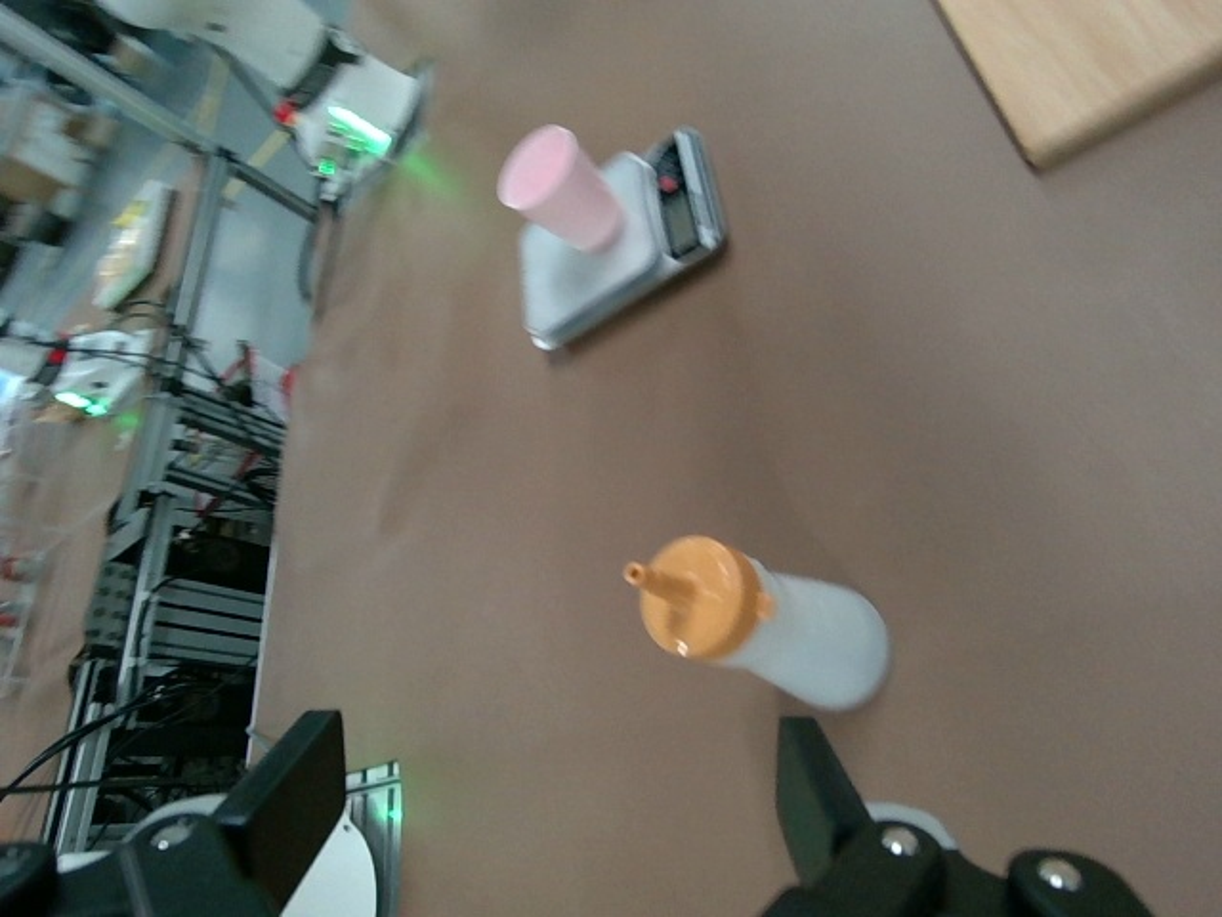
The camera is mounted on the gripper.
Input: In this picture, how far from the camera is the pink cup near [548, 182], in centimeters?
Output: Its depth is about 58.1cm.
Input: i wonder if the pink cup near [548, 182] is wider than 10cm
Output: No
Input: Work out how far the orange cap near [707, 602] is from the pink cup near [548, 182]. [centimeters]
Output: About 39.5cm, straight-line.
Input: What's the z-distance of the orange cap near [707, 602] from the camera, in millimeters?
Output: About 318mm from the camera.
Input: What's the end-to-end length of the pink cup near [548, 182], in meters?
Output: 0.107m.
